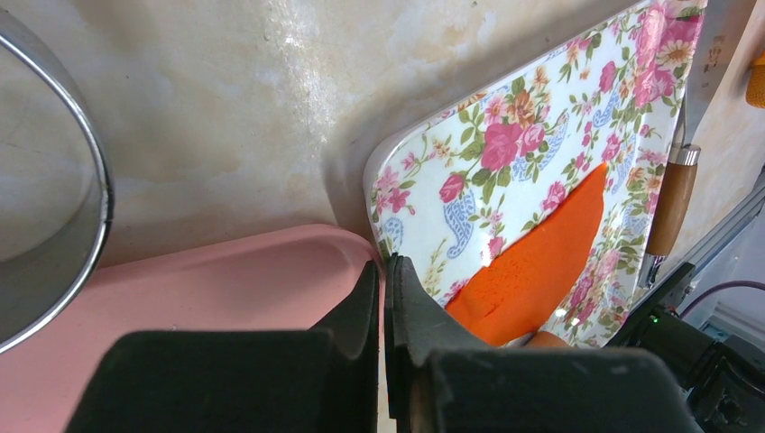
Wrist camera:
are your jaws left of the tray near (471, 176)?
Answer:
yes
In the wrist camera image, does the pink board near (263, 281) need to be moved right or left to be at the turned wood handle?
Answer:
right
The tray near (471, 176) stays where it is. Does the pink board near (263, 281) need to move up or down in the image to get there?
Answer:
up
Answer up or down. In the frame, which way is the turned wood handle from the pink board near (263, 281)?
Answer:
up
